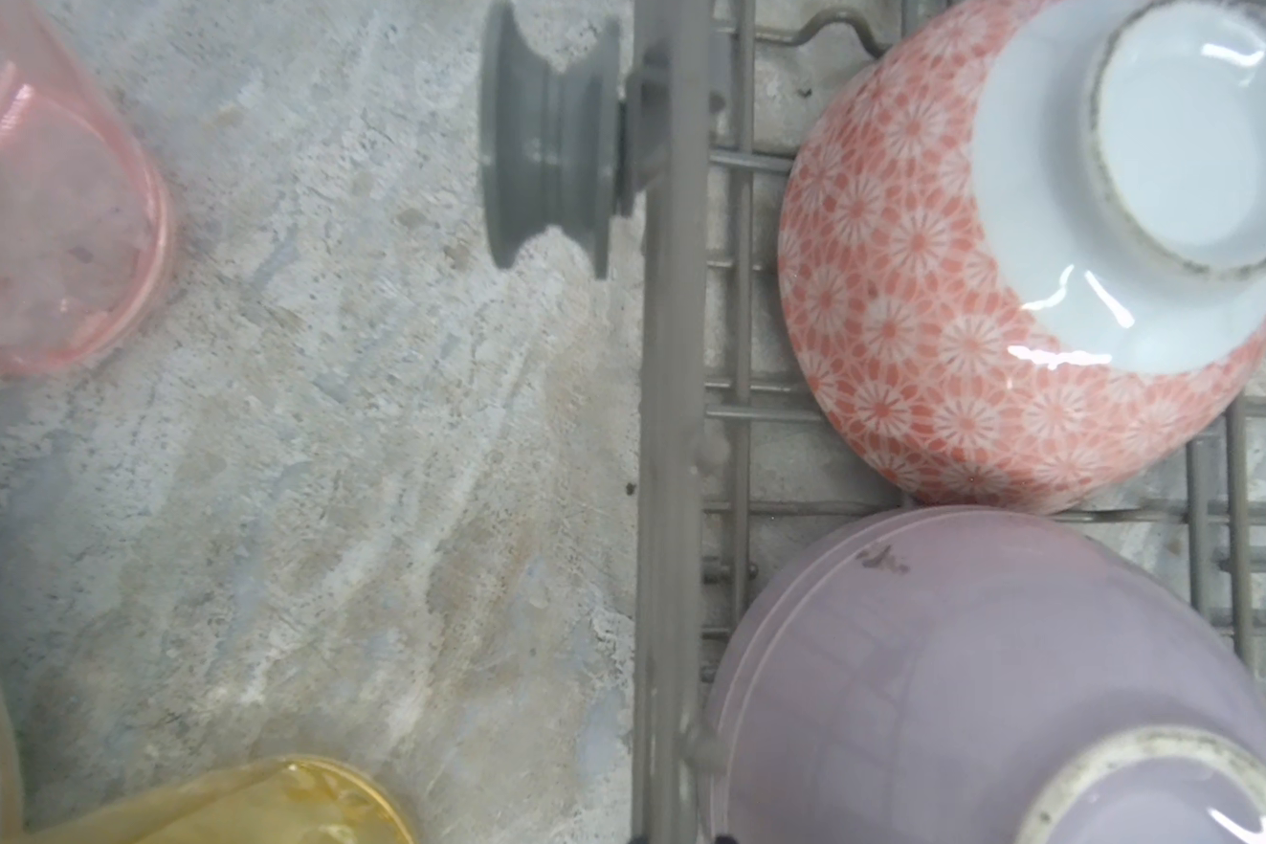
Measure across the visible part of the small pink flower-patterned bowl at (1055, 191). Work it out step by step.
Real size ≈ 9.4 cm
Opposite edges: (907, 39), (1206, 424)
Size in the image = √((1206 − 907)² + (424 − 39)²) = 487 px
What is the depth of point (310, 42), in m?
0.15
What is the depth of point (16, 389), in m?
0.14
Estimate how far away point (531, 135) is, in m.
0.08
